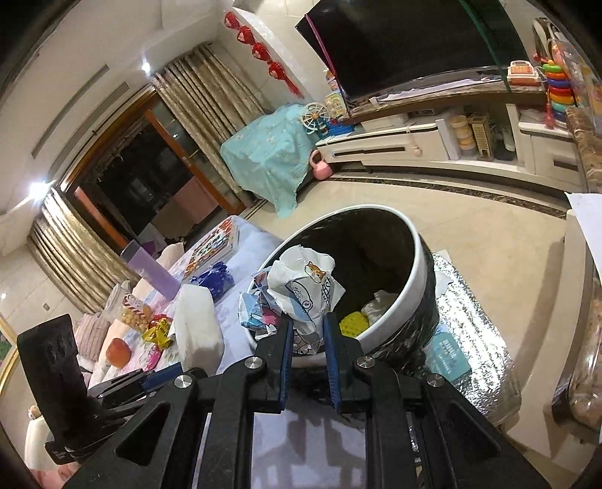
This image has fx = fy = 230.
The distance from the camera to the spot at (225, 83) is 206.7 cm.
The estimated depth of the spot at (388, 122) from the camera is 106.0 cm.
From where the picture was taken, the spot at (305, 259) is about 12.5 cm away.
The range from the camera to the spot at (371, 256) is 30.3 cm.
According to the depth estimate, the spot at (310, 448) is 13.8 cm from the camera.
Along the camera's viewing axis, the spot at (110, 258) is 208.4 cm out.
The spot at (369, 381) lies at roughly 6.6 cm from the camera.
